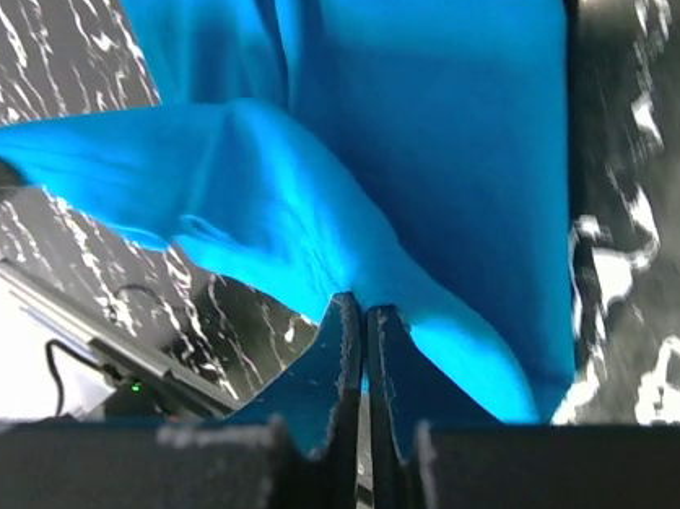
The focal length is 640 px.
> Estimate the camera's range to the spot at pixel 168,316. In cm, please. No need to be exact. Number only.
53
> Compute the depth of the spot at pixel 257,150 in camera coordinates. In cm, please. No need to be exact. Number only.
22
> Not the pixel distance, the real one: how far is the spot at pixel 257,150 from the spot at pixel 168,316, in cm? No need to be exact. Number only.
34
> I'd like the distance from the camera to the spot at pixel 384,392. In cm, please. No need to be exact. Number only.
9
> Which is farther out, the spot at pixel 222,353 or the spot at pixel 586,402?
spot at pixel 222,353
> Camera distance of the spot at pixel 583,226, in cm? No need to be exact. Number only.
22
> Please report the distance between the lens and the spot at pixel 412,5. In cm, please. No need to be exact. Number only.
19
